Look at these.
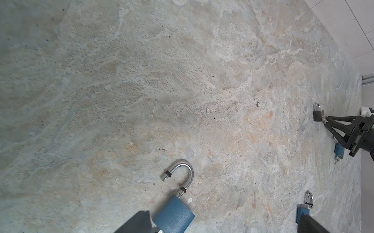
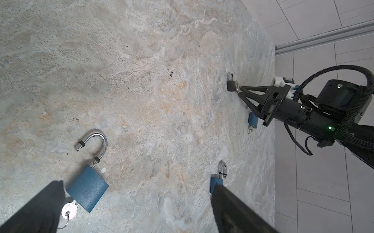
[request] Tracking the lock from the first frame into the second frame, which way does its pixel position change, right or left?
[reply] left
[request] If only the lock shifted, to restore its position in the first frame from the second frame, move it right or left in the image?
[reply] right
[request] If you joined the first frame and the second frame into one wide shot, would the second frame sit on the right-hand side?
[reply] yes
